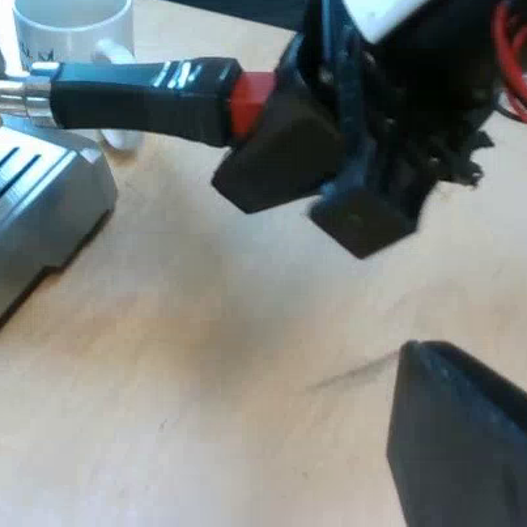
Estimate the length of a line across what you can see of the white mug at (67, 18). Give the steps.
Actual size ≈ 7.6 cm
Edges: (15, 21), (131, 15)
Size in the image = √((131 − 15)² + (21 − 15)²) = 116 px
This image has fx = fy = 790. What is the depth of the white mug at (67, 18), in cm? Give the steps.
Depth = focal length × actual size ÷ size in the image = 790 × 7.6 ÷ 116 = 51.8 cm
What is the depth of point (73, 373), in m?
0.43
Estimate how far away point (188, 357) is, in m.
0.43
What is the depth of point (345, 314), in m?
0.46
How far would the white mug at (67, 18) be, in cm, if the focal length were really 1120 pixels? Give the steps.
Depth = focal length × actual size ÷ size in the image = 1120 × 7.6 ÷ 116 = 73.4 cm
